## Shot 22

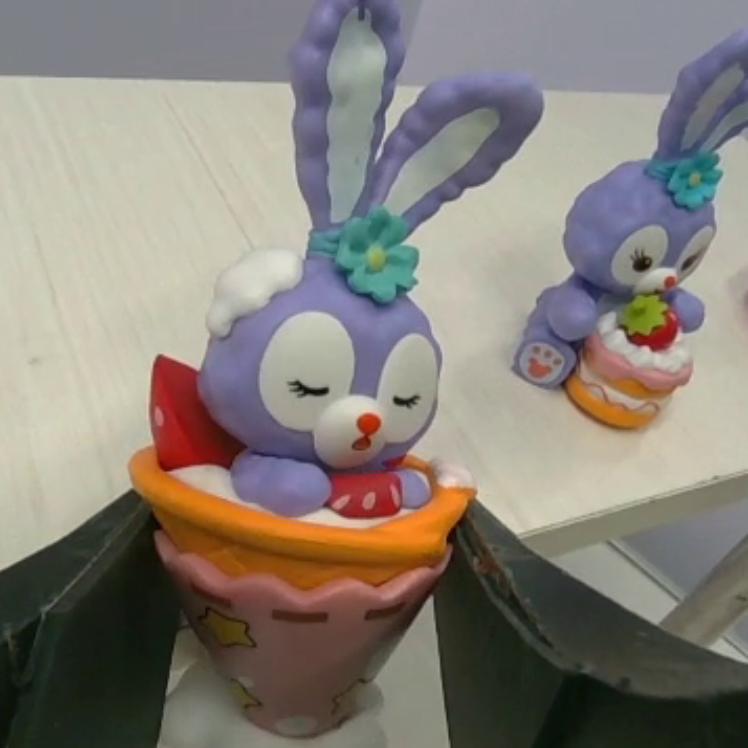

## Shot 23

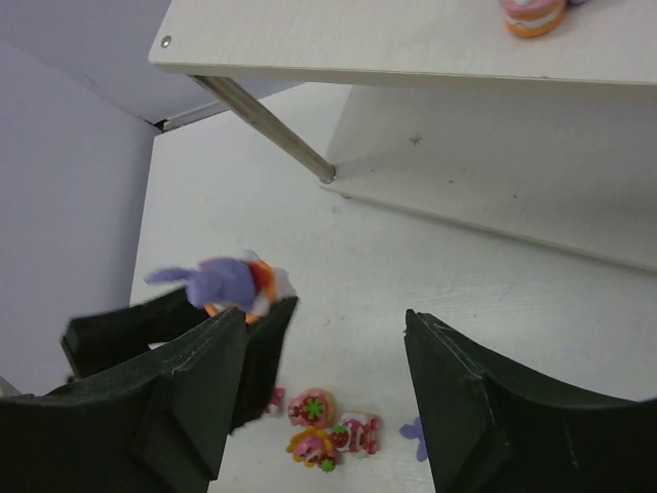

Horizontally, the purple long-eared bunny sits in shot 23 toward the left.
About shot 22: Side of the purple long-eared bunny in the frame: right.
